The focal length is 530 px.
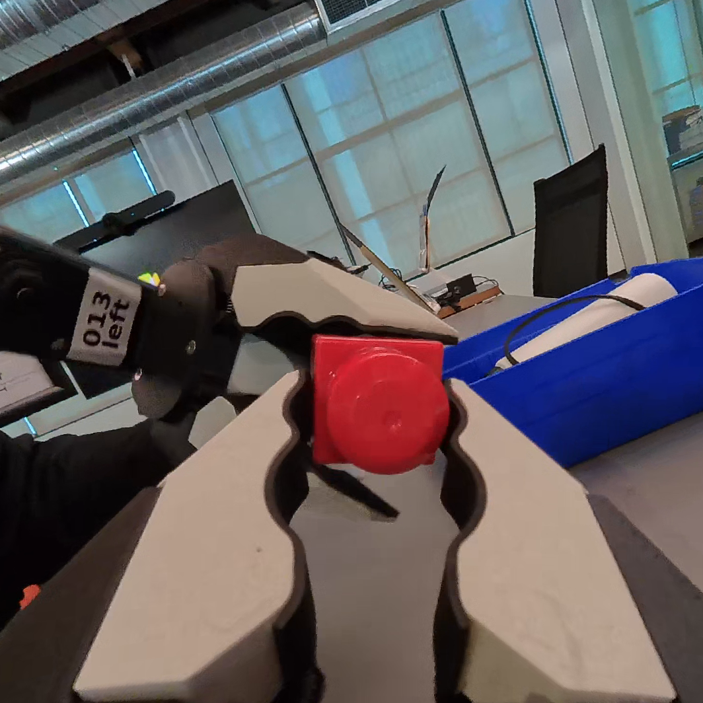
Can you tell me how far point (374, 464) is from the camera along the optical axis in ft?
0.374

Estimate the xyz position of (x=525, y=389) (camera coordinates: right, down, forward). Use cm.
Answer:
(13.5, 3.2, 40.3)

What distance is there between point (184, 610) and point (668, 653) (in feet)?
0.206

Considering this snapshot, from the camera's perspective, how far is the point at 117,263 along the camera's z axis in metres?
3.930

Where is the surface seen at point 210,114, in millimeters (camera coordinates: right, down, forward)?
(-1243, -2051, 5260)

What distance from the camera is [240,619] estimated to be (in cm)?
6.7

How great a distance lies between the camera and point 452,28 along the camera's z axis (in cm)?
518.1

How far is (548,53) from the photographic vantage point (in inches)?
201.18

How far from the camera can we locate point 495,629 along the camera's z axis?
6.4cm

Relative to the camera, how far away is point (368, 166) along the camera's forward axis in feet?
17.408

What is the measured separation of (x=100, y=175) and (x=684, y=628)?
593.4 cm

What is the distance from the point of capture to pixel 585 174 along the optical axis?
1.595 m

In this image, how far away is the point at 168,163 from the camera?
195.98 inches

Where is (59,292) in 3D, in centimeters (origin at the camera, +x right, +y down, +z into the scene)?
(-11.3, -2.0, 22.0)
